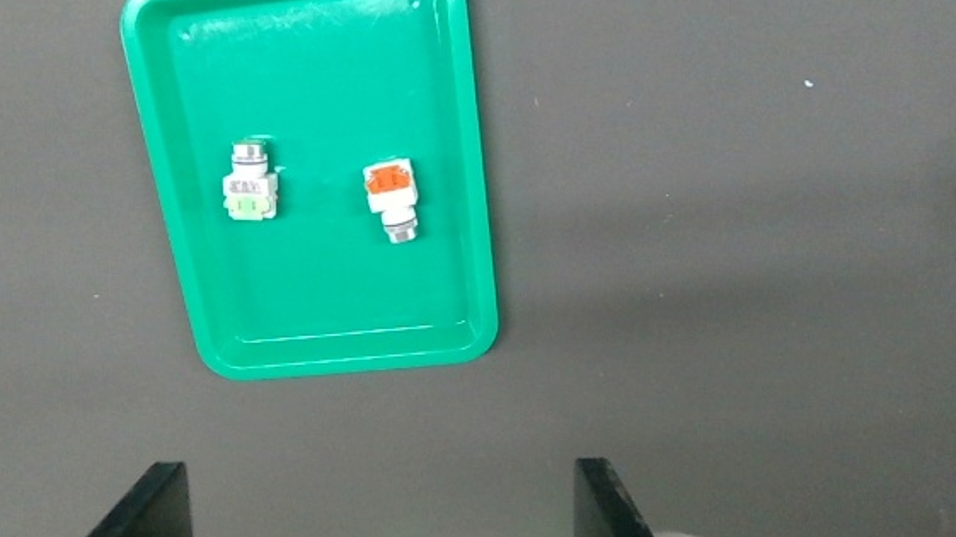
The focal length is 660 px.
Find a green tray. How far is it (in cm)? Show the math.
Position in the image: (336, 60)
Edge pixels: (159, 188), (481, 147)
Apparent size = √((481 - 159)² + (188 - 147)²) = 325 px
Actual size ≈ 26.3 cm
Depth = focal length × actual size / apparent size = 660 × 26.3 / 325 = 53.4 cm
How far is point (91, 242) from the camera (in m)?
0.58
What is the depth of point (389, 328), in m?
0.59
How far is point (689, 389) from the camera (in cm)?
59.1
